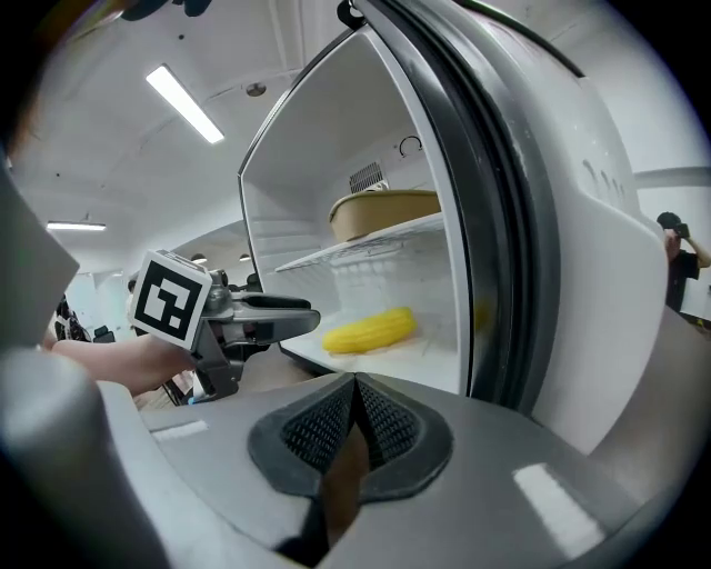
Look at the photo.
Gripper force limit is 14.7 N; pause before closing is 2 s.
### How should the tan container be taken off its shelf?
Keep it level and grip it firmly

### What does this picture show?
A fisheye view from a gripper facing an open white fridge with a yellow corn cob on its lower surface and a tan container on the shelf above, with another gripper bearing a black and white marker to the left.

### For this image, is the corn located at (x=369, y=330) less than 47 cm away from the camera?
yes

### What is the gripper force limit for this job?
14.7 N

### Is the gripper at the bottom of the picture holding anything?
No, nothing visible

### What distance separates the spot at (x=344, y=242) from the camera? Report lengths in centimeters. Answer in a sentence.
The distance between the lens and the spot at (x=344, y=242) is 21.3 cm.

